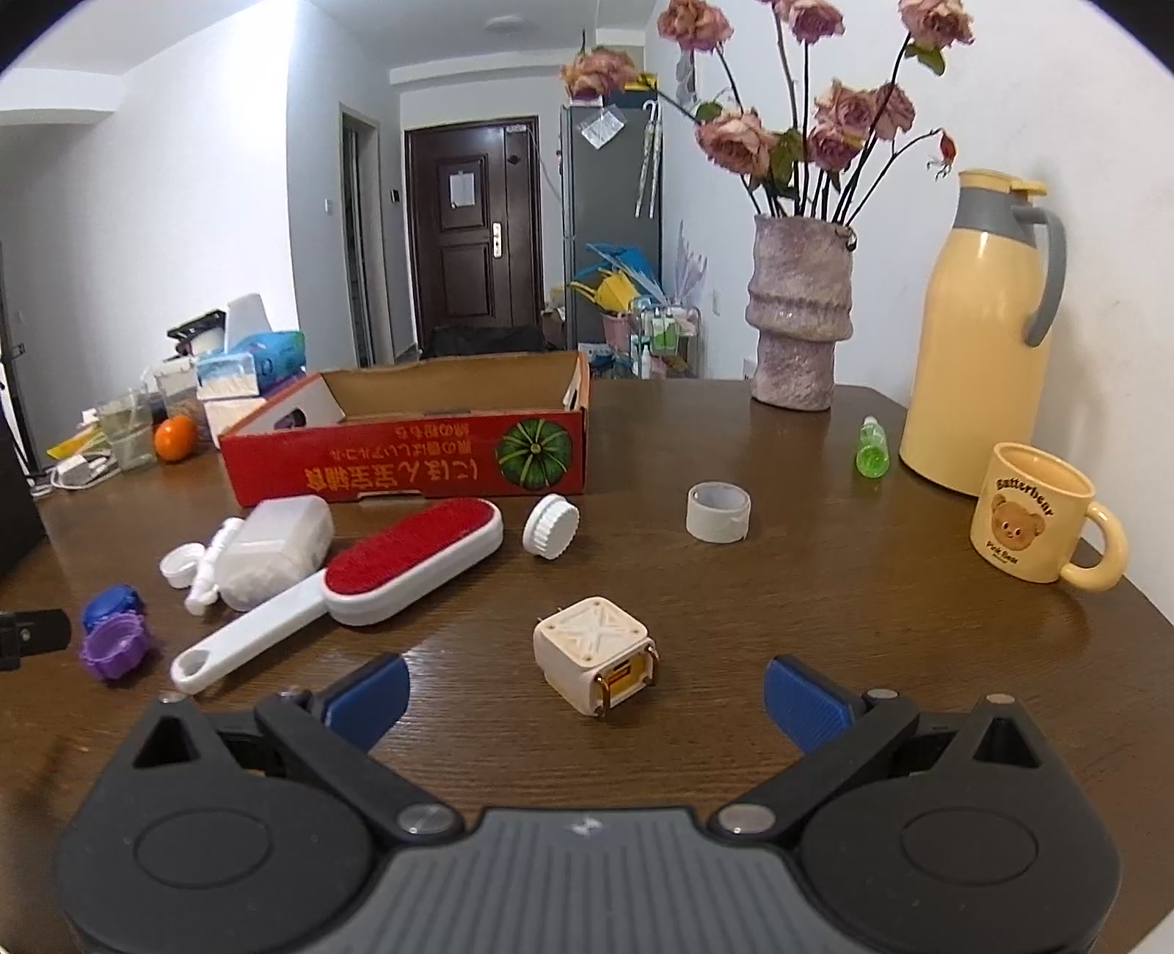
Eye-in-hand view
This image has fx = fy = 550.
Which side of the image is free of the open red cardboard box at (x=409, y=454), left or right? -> right
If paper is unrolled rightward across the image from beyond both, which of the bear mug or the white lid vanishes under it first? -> the white lid
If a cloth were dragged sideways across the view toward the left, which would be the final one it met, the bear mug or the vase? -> the vase
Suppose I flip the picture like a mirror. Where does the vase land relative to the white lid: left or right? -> left
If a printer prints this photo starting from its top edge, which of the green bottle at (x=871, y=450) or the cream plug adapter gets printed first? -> the green bottle
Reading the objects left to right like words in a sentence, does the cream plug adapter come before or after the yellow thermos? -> before
